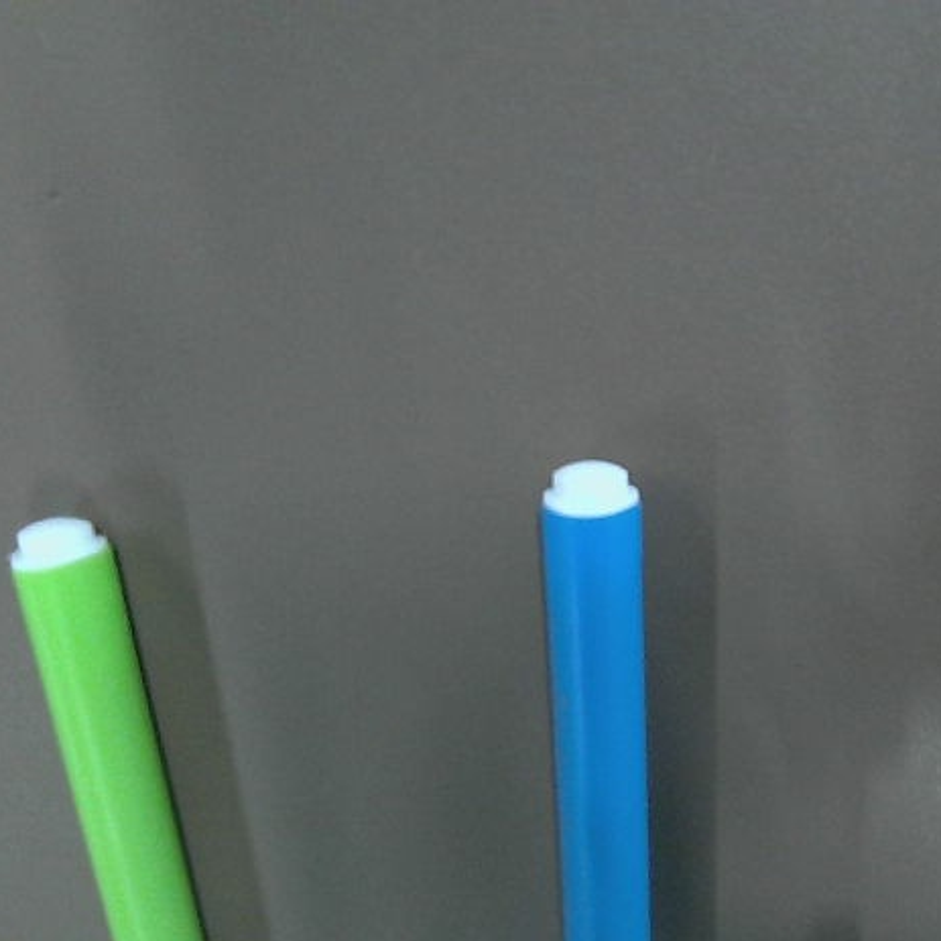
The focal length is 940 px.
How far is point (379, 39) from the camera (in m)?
0.14
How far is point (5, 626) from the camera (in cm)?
17.8
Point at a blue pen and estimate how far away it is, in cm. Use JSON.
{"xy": [592, 503], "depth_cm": 14.5}
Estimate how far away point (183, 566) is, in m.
0.17
